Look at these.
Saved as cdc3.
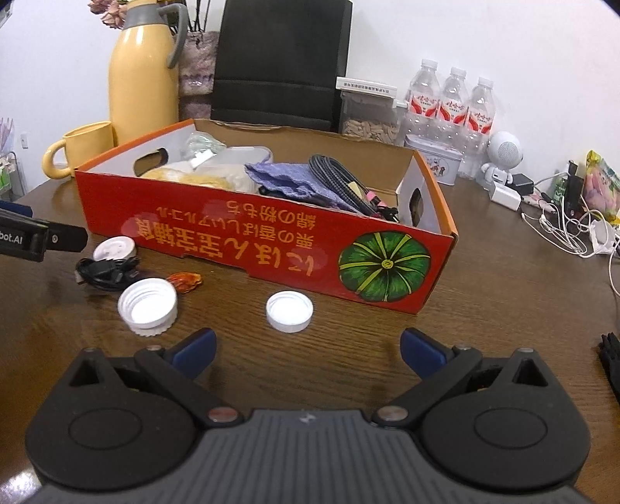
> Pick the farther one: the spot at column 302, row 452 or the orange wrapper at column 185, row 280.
the orange wrapper at column 185, row 280
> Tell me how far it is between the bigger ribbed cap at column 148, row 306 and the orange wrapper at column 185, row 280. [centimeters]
3.7 cm
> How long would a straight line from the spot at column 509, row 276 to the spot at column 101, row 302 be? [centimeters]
38.9 cm
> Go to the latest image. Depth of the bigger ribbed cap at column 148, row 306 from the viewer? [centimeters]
16.5 cm
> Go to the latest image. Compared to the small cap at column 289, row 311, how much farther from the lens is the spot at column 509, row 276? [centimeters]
7.9 cm
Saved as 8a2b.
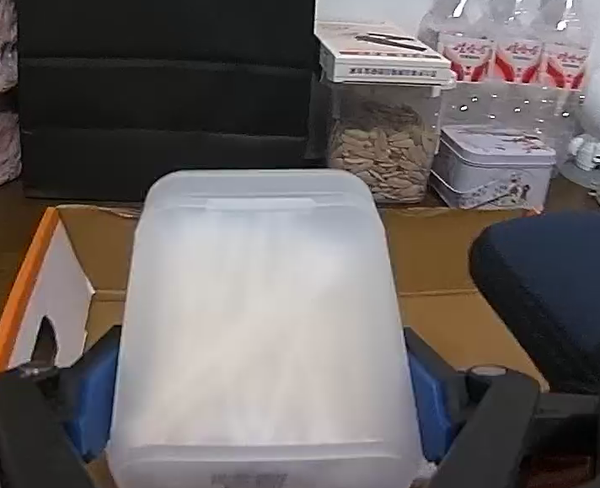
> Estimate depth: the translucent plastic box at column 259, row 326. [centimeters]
12.7 cm
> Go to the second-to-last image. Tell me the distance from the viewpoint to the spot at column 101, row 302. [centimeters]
17.6 cm
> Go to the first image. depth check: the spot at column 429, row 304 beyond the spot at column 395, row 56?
no
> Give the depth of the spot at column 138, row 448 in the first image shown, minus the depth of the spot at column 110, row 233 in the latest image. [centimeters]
-35.1 cm
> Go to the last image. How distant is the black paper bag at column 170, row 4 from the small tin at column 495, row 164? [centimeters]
32.3 cm
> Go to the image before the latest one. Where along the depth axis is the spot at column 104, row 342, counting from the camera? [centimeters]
15.0 cm
